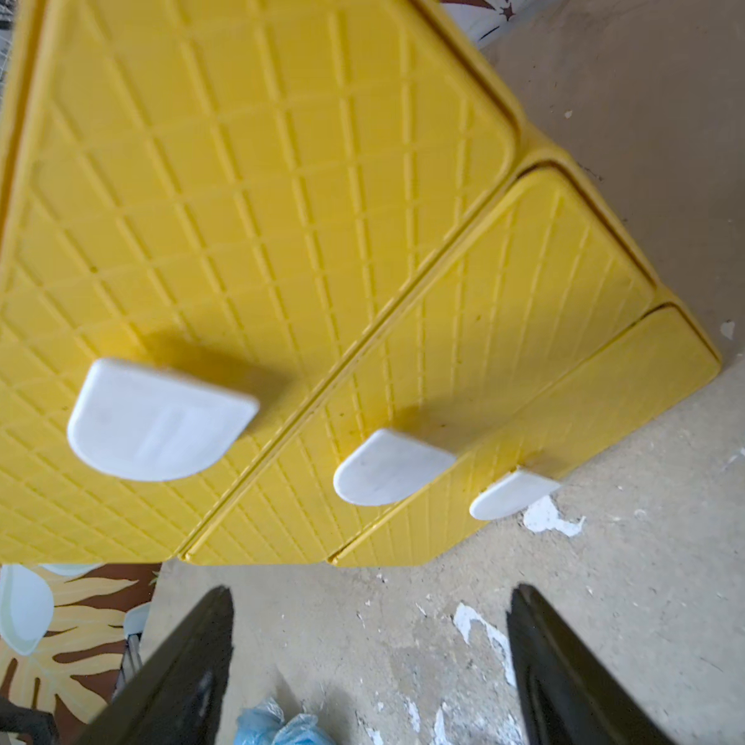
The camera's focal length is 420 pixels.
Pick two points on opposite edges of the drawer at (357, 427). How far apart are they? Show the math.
Physical span ≈ 18.2 cm
Opposite edges: (192, 561), (605, 227)
Span in the image = √((605 − 192)² + (561 − 227)²) = 531 px
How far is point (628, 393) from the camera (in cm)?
16.0
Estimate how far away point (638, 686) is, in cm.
16.8
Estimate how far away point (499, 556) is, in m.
0.226
